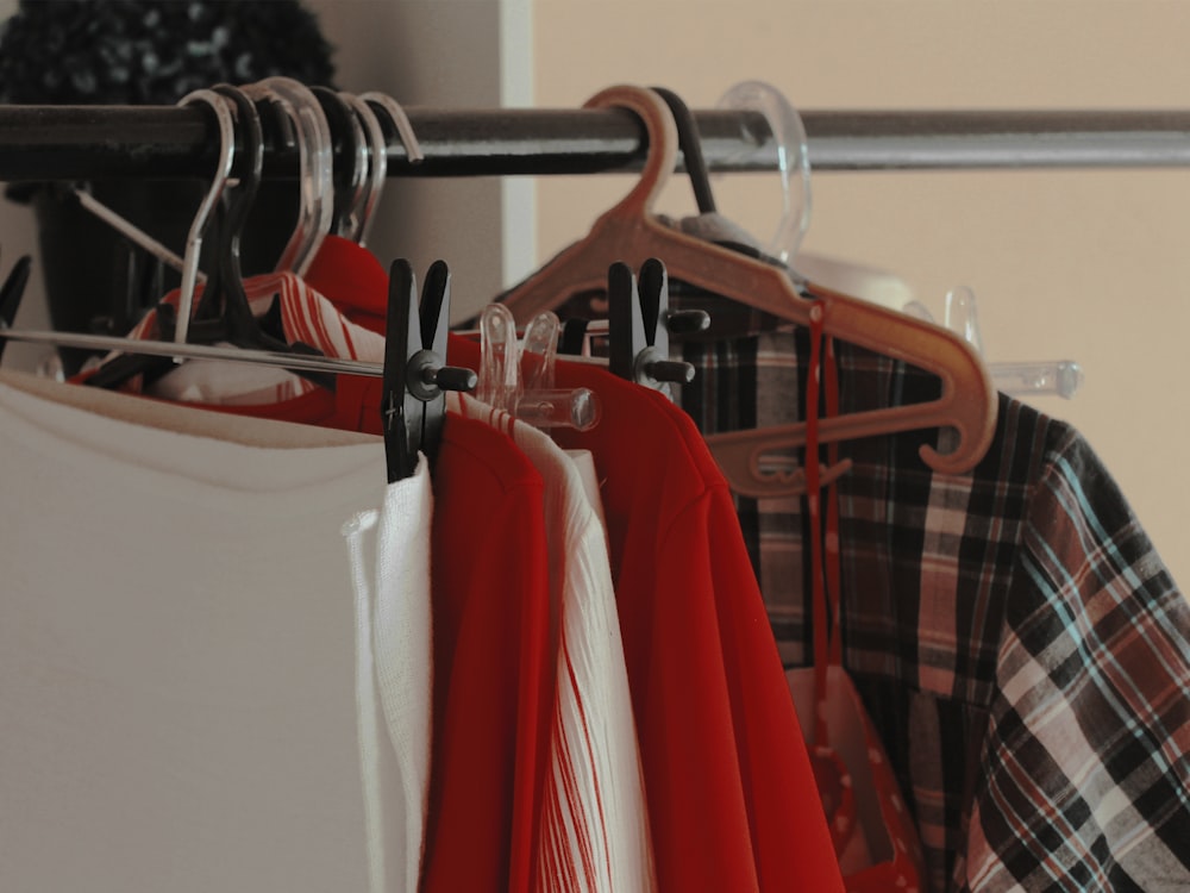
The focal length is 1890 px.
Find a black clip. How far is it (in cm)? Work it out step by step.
Position in the image: (417, 368)
Edge pixels: (409, 475), (436, 261)
Size in pixels = √((436 − 409)² + (475 − 261)²) = 216 px
Actual size ≈ 7.7 cm
Distance = focal length × actual size ÷ size in pixels = 1890 × 7.7 ÷ 216 = 67.4 cm
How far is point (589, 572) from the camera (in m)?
0.654
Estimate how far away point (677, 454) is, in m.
0.685
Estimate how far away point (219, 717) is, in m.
0.747
